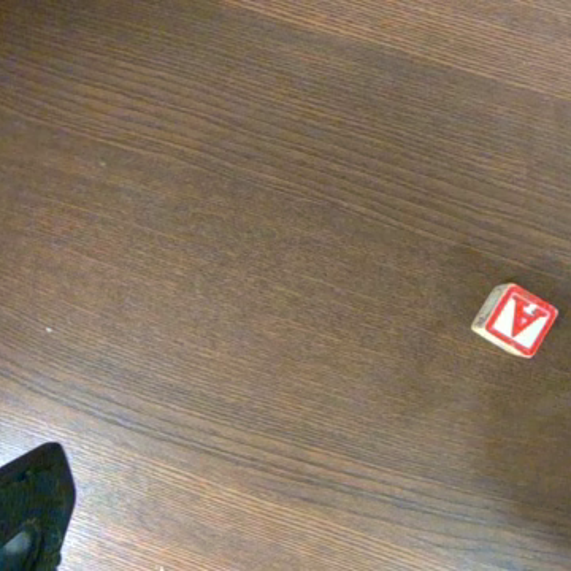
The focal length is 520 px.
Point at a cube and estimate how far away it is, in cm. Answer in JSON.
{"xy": [516, 322], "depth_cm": 27.1}
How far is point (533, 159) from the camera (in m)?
0.31
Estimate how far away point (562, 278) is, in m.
0.30
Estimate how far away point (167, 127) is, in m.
0.32
